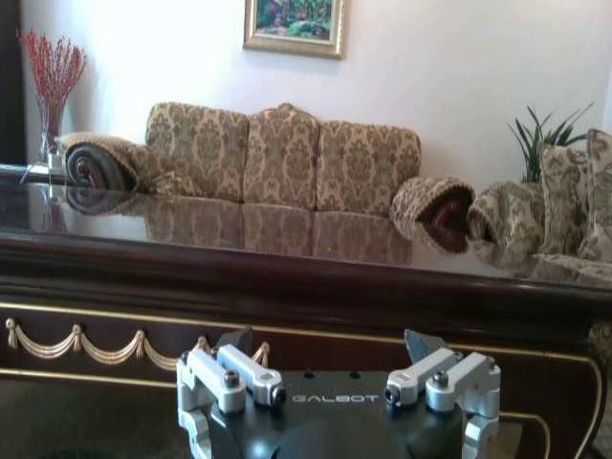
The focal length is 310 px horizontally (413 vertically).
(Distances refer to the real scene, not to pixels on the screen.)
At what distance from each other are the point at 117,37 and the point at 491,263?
3.025 m

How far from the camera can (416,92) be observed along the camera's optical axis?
2564mm

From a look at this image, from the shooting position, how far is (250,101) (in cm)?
258.8

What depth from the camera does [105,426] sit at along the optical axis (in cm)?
94.5

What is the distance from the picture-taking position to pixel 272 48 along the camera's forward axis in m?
2.536

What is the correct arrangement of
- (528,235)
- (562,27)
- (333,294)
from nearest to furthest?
(333,294) → (528,235) → (562,27)

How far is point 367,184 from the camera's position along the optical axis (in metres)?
2.264

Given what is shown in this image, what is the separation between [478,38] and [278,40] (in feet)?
5.341

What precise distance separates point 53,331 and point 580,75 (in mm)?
3509

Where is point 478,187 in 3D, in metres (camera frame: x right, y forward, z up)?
(1.400, 2.573, 0.293)

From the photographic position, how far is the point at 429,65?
2546 mm

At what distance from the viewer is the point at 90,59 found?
2574mm

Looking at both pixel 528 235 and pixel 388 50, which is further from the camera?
pixel 388 50

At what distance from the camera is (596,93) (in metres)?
2.545

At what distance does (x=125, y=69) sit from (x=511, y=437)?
10.051 feet

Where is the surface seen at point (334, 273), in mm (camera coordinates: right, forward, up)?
(42, 537, -50)

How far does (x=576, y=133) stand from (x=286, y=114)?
2373 mm

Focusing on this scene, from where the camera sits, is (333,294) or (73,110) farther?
(73,110)

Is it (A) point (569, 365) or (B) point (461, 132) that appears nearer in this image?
(A) point (569, 365)

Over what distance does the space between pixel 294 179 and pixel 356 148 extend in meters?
0.485

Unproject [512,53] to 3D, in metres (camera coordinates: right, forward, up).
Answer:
(1.652, 2.529, 1.114)

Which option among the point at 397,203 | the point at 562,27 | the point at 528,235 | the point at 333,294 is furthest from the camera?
the point at 562,27

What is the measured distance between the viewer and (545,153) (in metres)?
1.335
